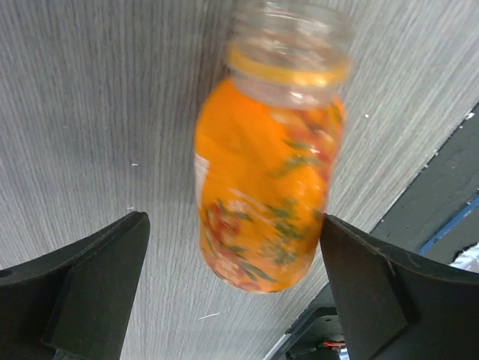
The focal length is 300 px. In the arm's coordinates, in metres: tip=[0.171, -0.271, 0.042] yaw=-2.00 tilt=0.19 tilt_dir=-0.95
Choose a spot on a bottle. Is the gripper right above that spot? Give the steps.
Bottle: pixel (270, 125)
Spot straight below the gripper: (233, 217)
Offset right in the picture ≈ 0.011 m
Offset up in the picture ≈ 0.061 m
Picture right, in the arm's axes = (cos(yaw), sin(yaw)) = (cos(-2.00), sin(-2.00)) = (-0.416, -0.909)
Picture up, in the arm's axes = (-sin(yaw), cos(yaw)) = (0.909, -0.416)
Move = offset right · picture right + offset up · picture up = 0.011 · (-0.416, -0.909) + 0.061 · (0.909, -0.416) = (0.051, -0.035) m
Target = tip + move = (0.171, -0.271) + (0.051, -0.035) = (0.222, -0.306) m
Length of the move = √(0.051² + (-0.035)²) = 0.062 m
Lined up (within 0.02 m)? 0.062 ≥ 0.02, so no
